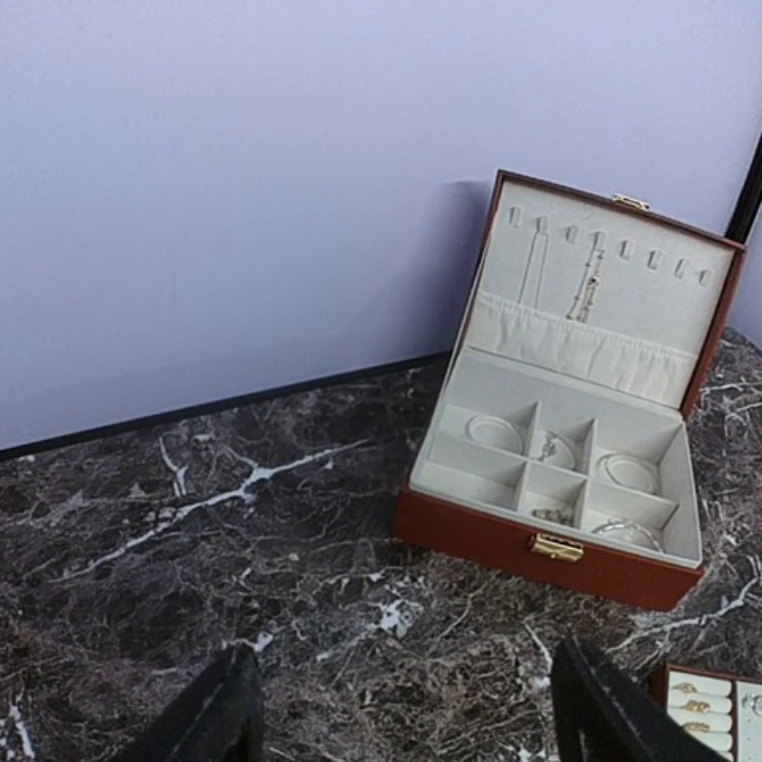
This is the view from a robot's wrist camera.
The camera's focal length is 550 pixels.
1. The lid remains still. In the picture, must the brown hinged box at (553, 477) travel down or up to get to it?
Up.
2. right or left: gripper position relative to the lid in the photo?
Left.
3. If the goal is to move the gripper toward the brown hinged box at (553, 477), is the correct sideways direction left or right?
Right.
